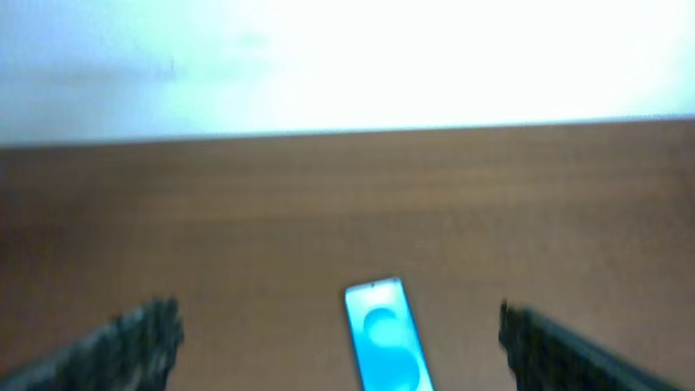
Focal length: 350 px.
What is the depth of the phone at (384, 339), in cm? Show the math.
Real size ≈ 7.4 cm
Opposite edges: (354, 346), (416, 332)
Size in the image = √((416 − 354)² + (346 − 332)²) = 64 px
Distance = focal length × real size ÷ size in the image = 350 × 7.4 ÷ 64 = 40.5 cm
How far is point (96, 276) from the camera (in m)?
0.437
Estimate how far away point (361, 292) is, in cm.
42.6
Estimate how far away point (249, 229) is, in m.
0.470
